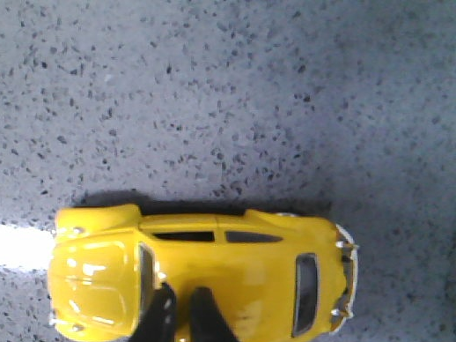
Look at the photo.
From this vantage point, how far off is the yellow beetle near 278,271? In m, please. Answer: 0.132 meters
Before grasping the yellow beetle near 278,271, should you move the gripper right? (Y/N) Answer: Y
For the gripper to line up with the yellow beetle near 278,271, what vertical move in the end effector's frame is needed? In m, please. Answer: up: 0.005 meters
